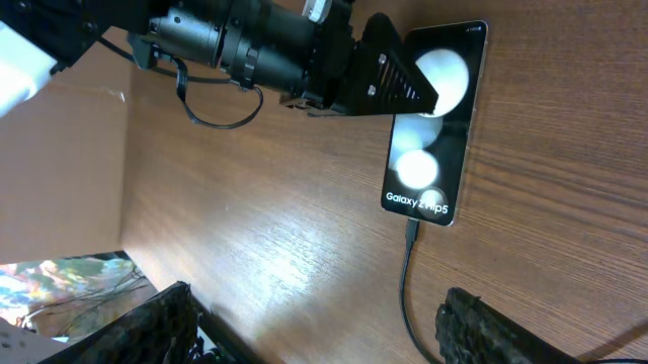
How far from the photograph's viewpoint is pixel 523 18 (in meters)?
0.242

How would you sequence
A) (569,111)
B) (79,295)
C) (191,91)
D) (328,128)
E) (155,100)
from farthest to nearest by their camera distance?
(79,295) > (155,100) > (191,91) > (328,128) > (569,111)

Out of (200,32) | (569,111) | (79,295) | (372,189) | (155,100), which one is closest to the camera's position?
(200,32)

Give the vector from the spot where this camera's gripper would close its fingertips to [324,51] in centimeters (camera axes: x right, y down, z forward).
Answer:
(0.2, -11.6, 11.0)

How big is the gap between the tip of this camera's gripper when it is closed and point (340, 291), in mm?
279

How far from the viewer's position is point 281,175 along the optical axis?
16.64 inches

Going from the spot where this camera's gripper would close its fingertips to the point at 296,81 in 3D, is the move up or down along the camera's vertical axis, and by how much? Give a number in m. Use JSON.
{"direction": "up", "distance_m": 0.104}

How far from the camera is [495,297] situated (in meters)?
0.256

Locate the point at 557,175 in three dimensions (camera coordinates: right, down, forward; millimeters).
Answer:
(166, -4, 229)

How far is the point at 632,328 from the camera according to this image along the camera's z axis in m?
0.204

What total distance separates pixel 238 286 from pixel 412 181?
1.061 feet

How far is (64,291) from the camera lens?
2.037m

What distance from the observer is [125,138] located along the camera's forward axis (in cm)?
79.2

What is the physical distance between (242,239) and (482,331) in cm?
43.8

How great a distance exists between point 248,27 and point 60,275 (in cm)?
252.1

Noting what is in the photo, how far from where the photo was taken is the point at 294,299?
408 millimetres

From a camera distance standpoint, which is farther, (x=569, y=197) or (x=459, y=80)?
(x=459, y=80)

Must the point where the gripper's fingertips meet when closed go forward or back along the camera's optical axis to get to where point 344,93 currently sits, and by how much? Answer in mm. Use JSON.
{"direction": "forward", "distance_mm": 115}

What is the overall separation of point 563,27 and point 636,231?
0.467 ft

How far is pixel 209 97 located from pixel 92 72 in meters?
0.365

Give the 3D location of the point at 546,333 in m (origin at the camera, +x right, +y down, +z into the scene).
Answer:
(0.162, 0.109, 0.233)

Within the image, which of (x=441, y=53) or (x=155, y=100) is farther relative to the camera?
(x=155, y=100)

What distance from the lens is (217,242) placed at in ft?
1.731

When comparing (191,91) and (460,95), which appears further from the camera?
(191,91)

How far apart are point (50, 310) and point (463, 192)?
2.490 m

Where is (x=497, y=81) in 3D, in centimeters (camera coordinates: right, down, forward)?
(13.7, -7.8, 25.4)

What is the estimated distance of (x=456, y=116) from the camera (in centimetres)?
26.9
